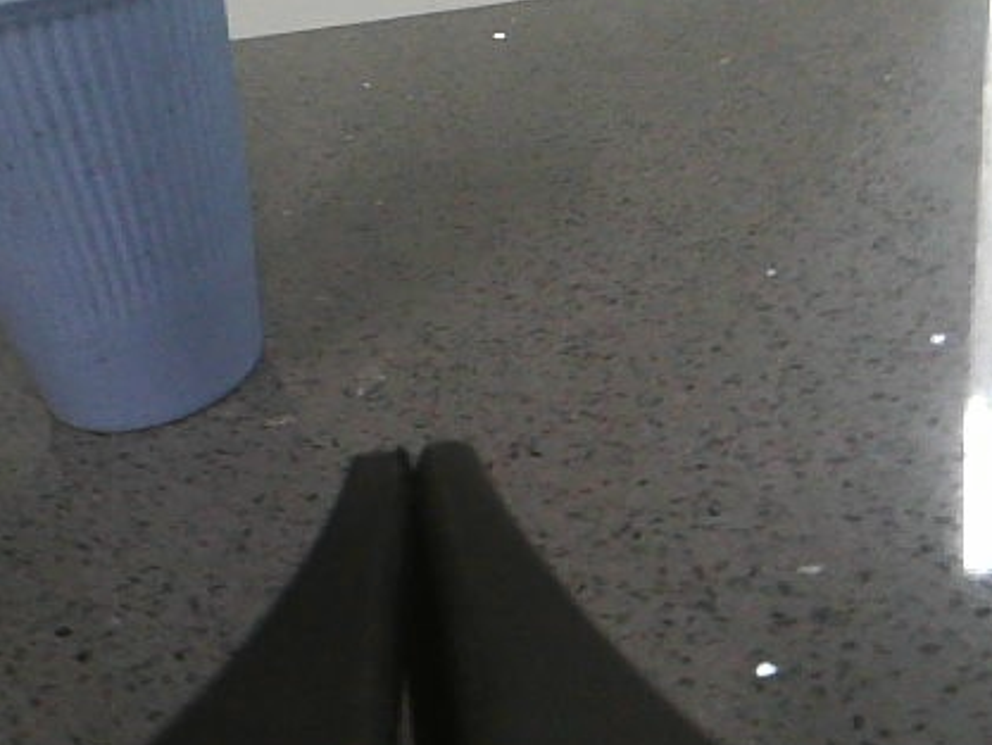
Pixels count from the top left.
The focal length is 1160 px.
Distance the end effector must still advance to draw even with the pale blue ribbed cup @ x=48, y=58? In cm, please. 12.7 cm
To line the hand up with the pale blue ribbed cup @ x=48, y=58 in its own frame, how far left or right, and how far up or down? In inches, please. 2.8 in to the left; 0.8 in up
